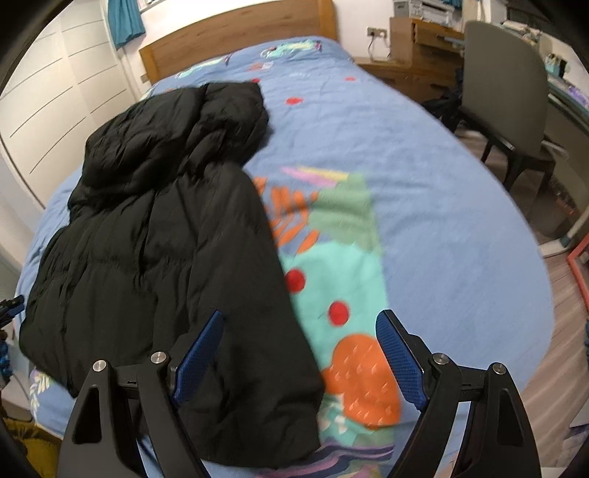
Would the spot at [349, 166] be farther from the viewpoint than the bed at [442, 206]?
Yep
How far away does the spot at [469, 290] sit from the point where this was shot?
It's about 166 mm away.
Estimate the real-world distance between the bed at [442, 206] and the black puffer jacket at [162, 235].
It comes to 305 mm.
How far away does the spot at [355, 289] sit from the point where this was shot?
About 185 mm from the camera.
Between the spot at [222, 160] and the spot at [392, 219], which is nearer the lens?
the spot at [392, 219]
